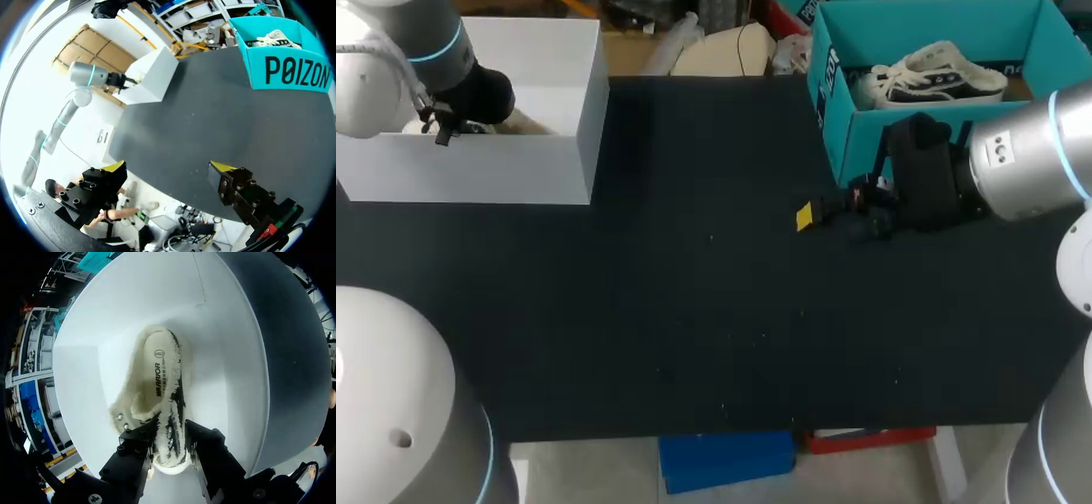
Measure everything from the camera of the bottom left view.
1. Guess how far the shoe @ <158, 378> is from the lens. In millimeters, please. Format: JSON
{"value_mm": 161}
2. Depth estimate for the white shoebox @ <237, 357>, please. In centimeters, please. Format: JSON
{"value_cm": 14.7}
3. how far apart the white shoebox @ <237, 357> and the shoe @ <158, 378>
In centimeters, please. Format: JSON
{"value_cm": 12.5}
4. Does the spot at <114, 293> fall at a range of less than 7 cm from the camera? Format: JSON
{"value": false}
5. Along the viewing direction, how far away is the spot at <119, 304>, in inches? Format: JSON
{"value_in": 4.6}
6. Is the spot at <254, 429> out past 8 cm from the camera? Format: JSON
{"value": true}
